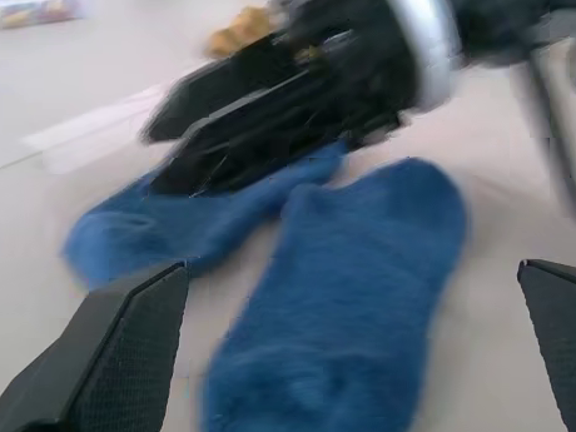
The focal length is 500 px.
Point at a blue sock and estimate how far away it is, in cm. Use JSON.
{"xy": [313, 382], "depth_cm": 16.5}
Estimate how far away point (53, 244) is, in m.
0.243
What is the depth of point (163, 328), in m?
0.087
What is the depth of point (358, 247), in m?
0.226
